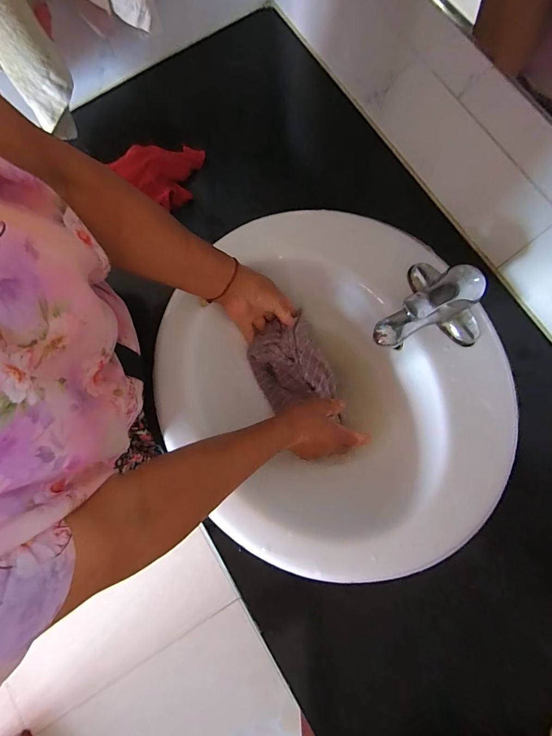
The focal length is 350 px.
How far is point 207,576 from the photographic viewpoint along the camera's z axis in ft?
3.866

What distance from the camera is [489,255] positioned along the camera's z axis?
490mm

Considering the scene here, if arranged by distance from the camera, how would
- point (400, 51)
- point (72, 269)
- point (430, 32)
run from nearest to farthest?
point (72, 269), point (430, 32), point (400, 51)

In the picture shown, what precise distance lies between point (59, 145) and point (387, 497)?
0.524m

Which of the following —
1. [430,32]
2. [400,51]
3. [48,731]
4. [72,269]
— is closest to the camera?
[72,269]

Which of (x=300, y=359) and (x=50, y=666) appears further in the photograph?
(x=50, y=666)

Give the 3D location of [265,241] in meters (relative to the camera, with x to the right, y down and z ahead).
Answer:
(-0.015, -0.184, 0.513)

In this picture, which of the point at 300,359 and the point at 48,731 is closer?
the point at 300,359

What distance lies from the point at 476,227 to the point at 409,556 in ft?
1.432

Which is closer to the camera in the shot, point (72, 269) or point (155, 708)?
point (72, 269)

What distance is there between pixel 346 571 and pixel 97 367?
1.178 ft

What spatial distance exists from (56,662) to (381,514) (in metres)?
1.338

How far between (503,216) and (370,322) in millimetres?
209

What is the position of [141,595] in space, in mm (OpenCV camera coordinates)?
(-444, 752, 1162)

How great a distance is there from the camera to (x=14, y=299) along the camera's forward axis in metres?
0.208

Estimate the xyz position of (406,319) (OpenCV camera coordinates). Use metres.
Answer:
(0.155, -0.057, 0.417)

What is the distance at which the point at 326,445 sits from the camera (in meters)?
0.480

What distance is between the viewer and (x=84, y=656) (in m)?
1.129

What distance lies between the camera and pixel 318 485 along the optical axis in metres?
0.493

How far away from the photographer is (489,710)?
40.8cm

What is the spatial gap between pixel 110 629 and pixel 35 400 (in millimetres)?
1299

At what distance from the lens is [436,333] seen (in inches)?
18.32

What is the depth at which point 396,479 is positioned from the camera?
0.499 metres
